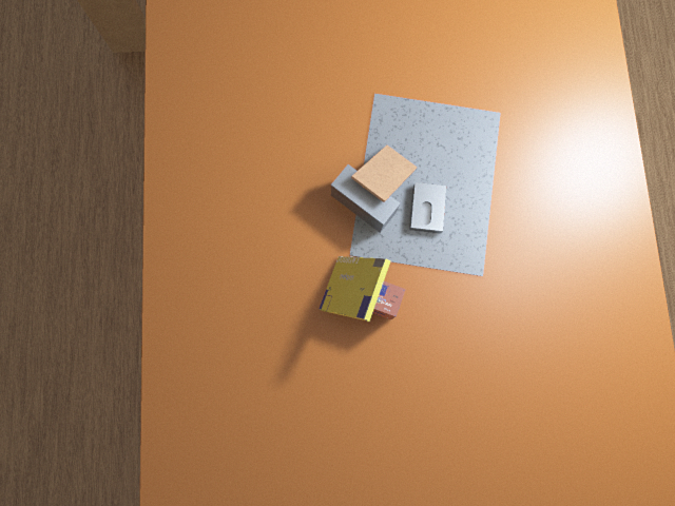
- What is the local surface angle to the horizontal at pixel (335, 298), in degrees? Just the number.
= 57
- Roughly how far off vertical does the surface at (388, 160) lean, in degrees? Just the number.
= 55
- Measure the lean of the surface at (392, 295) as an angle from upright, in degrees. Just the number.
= 90
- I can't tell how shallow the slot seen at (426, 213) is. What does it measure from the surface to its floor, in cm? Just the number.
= 1.0
